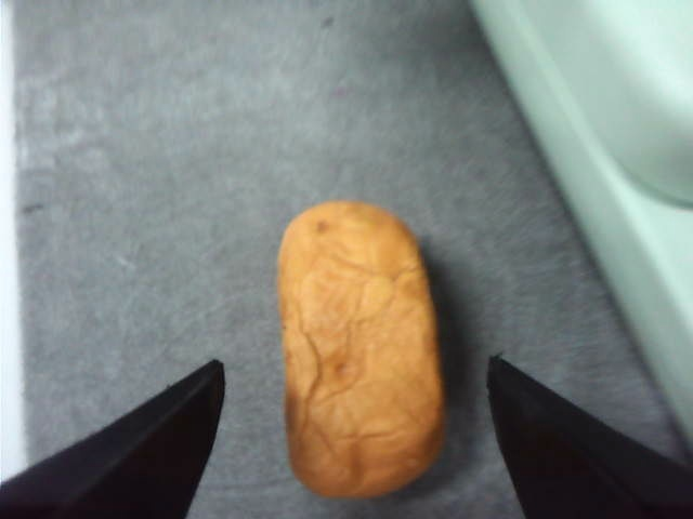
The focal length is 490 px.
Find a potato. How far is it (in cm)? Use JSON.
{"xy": [364, 386], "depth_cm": 13.2}
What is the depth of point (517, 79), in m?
0.180
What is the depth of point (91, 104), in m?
0.228
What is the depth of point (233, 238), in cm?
20.0
